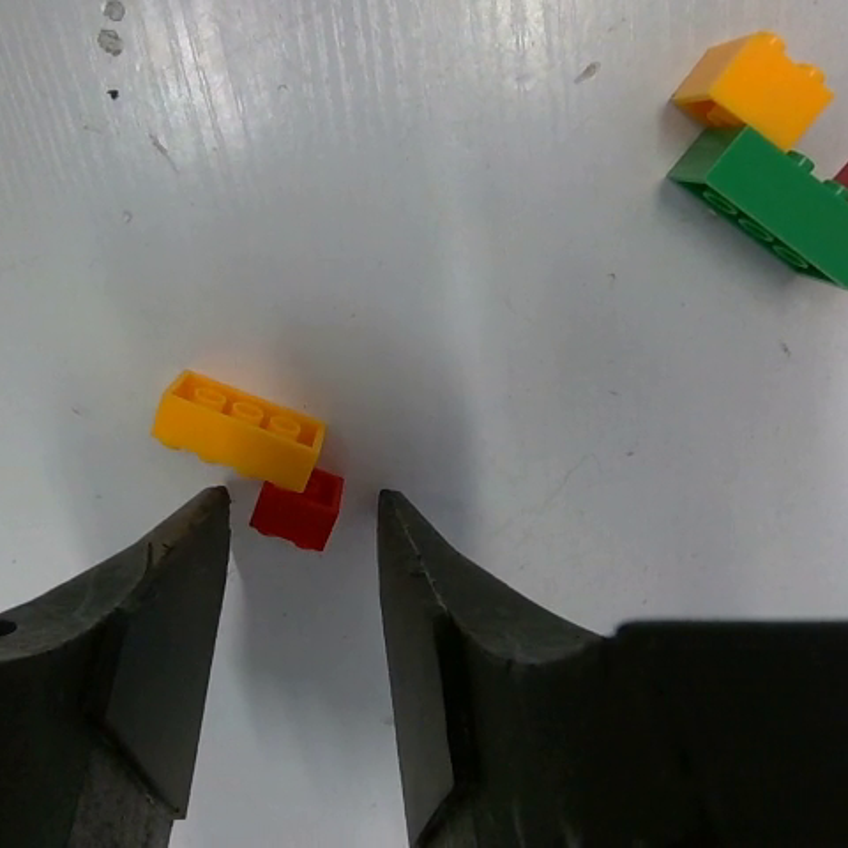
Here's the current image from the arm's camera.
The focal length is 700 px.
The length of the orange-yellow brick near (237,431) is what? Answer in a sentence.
At its longest, the orange-yellow brick near (237,431) measures roughly 3.1 centimeters.
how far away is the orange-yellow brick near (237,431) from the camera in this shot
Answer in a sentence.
The camera depth at the orange-yellow brick near (237,431) is 13.1 centimeters.
